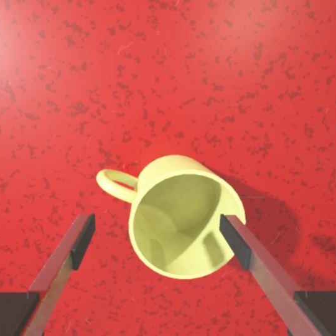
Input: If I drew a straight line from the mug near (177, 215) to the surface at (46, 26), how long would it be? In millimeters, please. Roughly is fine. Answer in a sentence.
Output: From the mug near (177, 215) to the surface at (46, 26) it is 232 mm.
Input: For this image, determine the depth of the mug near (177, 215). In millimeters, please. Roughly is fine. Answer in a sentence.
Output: Looking through the camera, the mug near (177, 215) is about 254 mm away.
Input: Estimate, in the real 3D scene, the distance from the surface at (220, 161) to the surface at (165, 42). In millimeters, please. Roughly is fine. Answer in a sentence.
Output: The distance separating the surface at (220, 161) and the surface at (165, 42) is roughly 133 mm.
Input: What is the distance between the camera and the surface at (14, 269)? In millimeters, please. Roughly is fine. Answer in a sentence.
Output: Measured from the camera, the surface at (14, 269) is 251 mm away.
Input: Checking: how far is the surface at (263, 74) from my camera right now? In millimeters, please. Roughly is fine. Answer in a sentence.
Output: The surface at (263, 74) sits 239 mm from the camera.
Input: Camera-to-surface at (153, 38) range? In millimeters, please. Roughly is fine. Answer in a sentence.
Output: Seen from the camera, the surface at (153, 38) lies at a depth of 221 mm.
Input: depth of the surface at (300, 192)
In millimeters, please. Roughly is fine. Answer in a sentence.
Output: The image puts the surface at (300, 192) at a depth of 268 mm.
